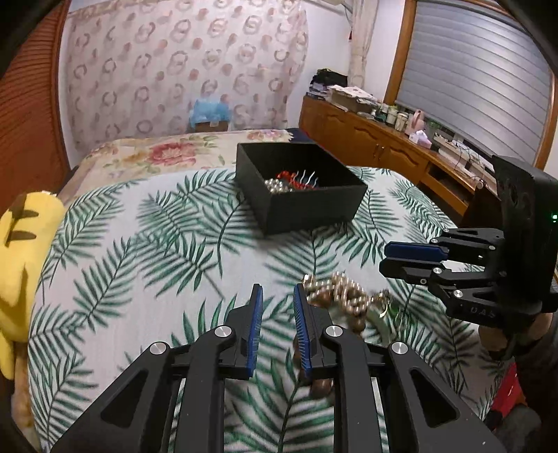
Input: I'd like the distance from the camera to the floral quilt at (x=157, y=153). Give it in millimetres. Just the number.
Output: 938
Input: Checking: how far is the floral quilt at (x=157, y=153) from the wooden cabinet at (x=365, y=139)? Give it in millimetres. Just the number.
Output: 1425
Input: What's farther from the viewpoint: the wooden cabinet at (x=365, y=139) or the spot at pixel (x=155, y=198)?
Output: wooden cabinet at (x=365, y=139)
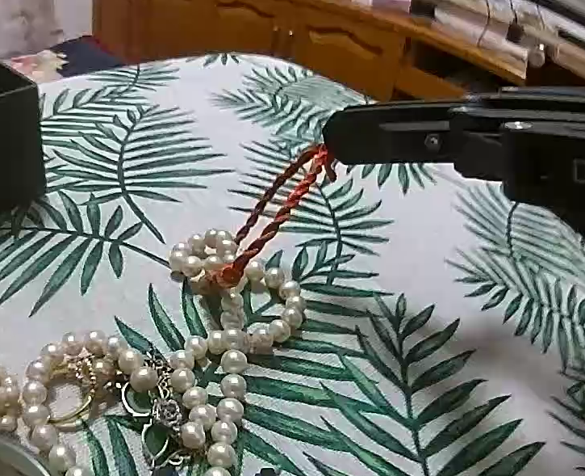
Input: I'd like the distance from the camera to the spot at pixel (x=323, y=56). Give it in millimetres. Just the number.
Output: 1390
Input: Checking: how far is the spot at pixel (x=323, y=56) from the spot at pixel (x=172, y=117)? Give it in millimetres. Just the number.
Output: 1192
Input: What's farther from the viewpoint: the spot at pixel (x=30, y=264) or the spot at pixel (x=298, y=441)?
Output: spot at pixel (x=30, y=264)
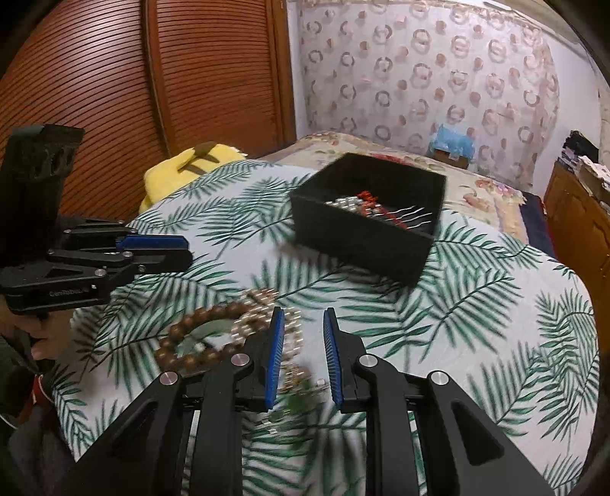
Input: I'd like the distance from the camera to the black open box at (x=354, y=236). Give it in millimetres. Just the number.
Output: 187
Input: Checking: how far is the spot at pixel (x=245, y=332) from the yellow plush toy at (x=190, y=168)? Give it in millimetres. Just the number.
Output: 652
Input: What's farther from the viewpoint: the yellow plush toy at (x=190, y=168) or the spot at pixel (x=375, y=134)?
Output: spot at pixel (x=375, y=134)
